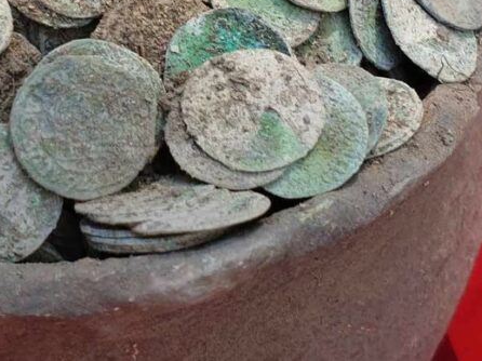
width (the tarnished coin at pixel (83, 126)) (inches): 0.8
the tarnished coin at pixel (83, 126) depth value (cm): 23.1
